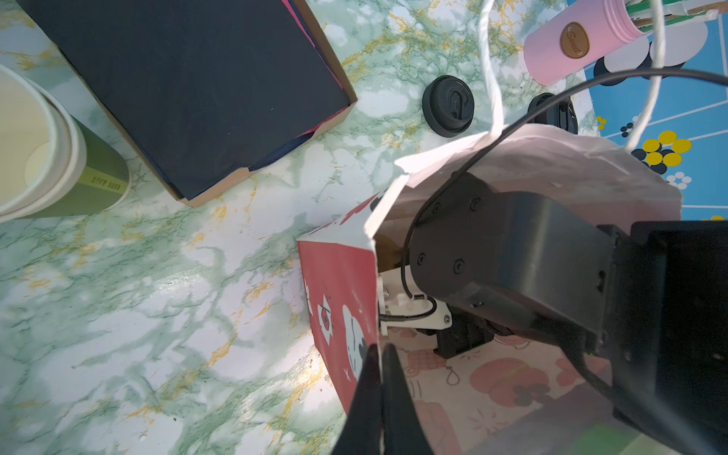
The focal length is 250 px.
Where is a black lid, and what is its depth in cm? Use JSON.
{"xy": [448, 103], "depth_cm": 39.3}
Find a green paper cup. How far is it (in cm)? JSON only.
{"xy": [89, 176], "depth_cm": 18.2}
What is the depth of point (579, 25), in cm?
42.9
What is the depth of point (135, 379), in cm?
24.8
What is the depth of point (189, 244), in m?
0.272
